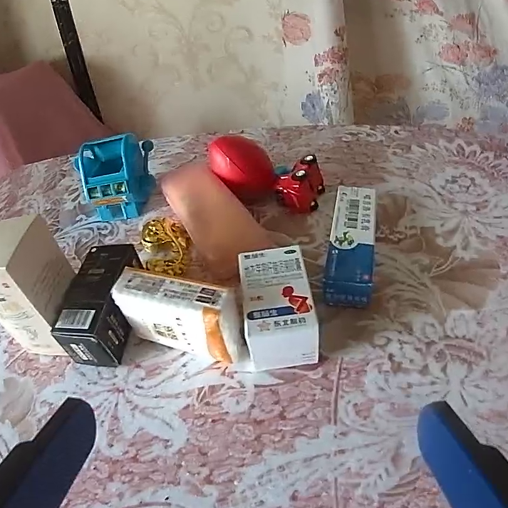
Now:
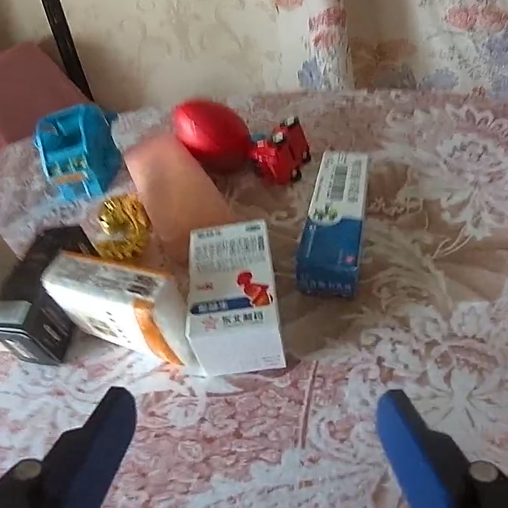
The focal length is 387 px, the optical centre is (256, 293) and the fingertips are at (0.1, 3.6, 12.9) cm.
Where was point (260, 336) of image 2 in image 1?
[303, 336]
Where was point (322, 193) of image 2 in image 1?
[340, 223]
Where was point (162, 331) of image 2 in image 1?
[223, 333]
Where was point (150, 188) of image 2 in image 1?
[192, 214]
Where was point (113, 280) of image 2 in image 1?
[180, 291]
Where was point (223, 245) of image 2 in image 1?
[268, 265]
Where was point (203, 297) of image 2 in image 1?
[256, 306]
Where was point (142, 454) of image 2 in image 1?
[201, 436]
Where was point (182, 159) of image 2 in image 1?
[218, 190]
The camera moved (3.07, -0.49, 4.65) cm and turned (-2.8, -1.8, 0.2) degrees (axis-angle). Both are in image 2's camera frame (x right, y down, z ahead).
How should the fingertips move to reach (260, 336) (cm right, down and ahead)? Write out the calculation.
Same point in image 1: (303, 336)
Lens distortion: small
With the camera's turn undone = (303, 336) rotated by (2.8, 1.8, -0.2) degrees = (315, 317)
Shift in x = 315 - 260 = 55 px
Pixels from centre = 315 - 256 = 59 px
Depth = (focal length * move right - pixels from centre * move ahead) / shift = (387 * 3.07 - 59 * 4.65) / 55 = (1188.09 - 274.35) / 55 = 913.74 / 55 = 16.6 cm
Right of the camera = (x - centre x) * depth / focal length = (260 - 256) * 16.6 / 387 = 0.2 cm
Down from the camera = (y - centre y) * depth / focal length = (336 - 293) * 16.6 / 387 = 1.8 cm
Offset = (right, down, depth) - fingertips = (0.2, 1.8, 16.6) - (0.1, 3.6, 12.9) = (0.1, -1.8, 3.7) cm
If I closed now, would that point be between the fingertips? no
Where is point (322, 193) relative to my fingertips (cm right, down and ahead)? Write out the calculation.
Same point in image 1: (340, 223)
Lens distortion: small
With the camera's turn undone = (340, 223) rotated by (2.8, 1.8, -0.2) degrees = (353, 202)
Shift in x = 353 - 322 = 31 px
Pixels from centre = 353 - 256 = 97 px
Depth = (focal length * move right - pixels from centre * move ahead) / shift = (387 * 3.07 - 97 * 4.65) / 31 = (1188.09 - 451.05) / 31 = 737.04 / 31 = 23.8 cm
Right of the camera ~ 4.2 cm
Down from the camera ~ -6.3 cm
Offset = (right, down, depth) - fingertips = (4.2, -6.3, 23.8) - (0.1, 3.6, 12.9) = (4.1, -9.9, 10.9) cm
If I closed now, would that point be between the fingertips? no
